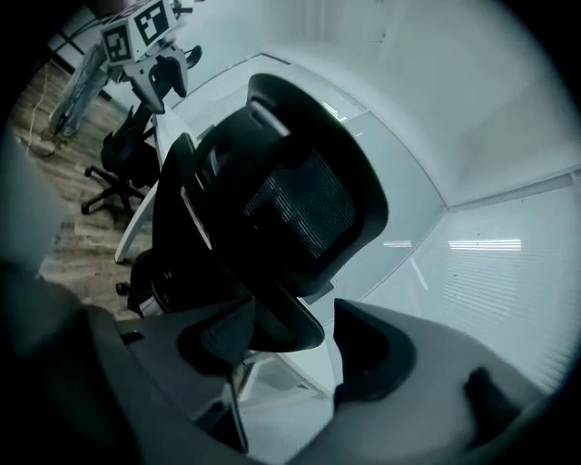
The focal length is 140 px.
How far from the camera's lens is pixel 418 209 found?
98.5 cm

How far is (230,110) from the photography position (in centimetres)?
118.8

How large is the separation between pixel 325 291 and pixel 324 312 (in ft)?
0.598

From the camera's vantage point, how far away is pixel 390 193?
101.9 cm

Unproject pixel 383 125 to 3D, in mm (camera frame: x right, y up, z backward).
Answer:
(939, 1096, -1050)

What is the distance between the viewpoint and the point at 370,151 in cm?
105.2

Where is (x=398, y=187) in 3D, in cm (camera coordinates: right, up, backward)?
(95.1, 39.6, -101.5)

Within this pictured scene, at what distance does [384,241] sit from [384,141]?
0.972 m

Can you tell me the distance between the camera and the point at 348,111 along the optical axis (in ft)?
3.563

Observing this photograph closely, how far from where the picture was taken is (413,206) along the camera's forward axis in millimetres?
992

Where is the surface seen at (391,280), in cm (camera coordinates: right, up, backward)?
(78.7, -38.4, -91.8)

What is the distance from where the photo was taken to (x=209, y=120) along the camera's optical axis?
1.198 meters

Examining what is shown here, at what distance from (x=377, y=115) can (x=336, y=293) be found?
1.806m

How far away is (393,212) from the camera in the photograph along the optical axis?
1.007 meters

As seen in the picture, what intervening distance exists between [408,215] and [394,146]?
69.6cm

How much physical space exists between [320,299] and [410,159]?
5.134 ft

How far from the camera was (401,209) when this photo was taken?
1002 mm
